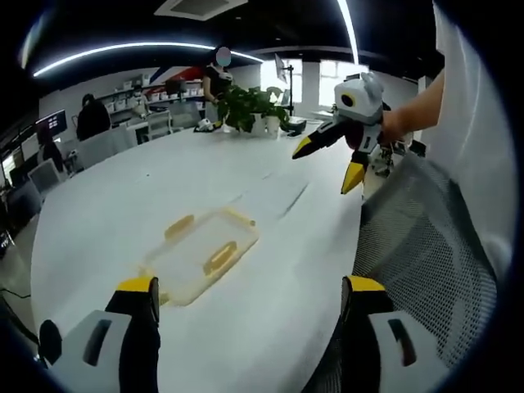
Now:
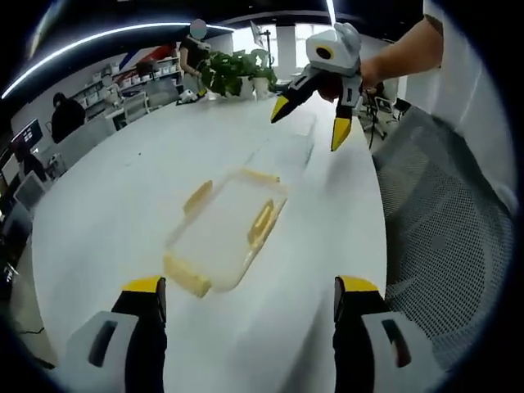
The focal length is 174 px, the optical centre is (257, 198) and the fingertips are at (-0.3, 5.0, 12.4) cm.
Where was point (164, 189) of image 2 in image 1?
[159, 213]
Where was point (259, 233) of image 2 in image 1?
[216, 267]
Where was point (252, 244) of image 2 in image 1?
[208, 275]
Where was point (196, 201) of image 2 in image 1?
[177, 230]
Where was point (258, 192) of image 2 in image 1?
[232, 232]
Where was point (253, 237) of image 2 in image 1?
[209, 269]
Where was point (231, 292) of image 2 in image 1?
[183, 308]
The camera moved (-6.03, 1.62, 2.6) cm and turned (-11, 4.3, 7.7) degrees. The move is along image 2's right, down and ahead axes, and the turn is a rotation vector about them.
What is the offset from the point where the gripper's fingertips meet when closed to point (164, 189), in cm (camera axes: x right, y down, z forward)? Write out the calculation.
In image 1: (159, 213)
Lens distortion: too large to triangulate
Estimated depth ~ 28.4 cm
Right of the camera ~ -16.9 cm
Down from the camera ~ -1.6 cm
Offset = (right, down, depth) - fingertips = (-16.9, -1.6, 28.4) - (-0.3, 5.0, 12.4) = (-16.6, -6.6, 16.0) cm
Between the fingers? no
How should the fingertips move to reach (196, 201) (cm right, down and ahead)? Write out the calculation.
In image 1: (177, 230)
Lens distortion: too large to triangulate
Estimated depth ~ 22.3 cm
Right of the camera ~ -8.3 cm
Down from the camera ~ 0.5 cm
Offset = (right, down, depth) - fingertips = (-8.3, 0.5, 22.3) - (-0.3, 5.0, 12.4) = (-8.0, -4.5, 9.9) cm
Between the fingers? no
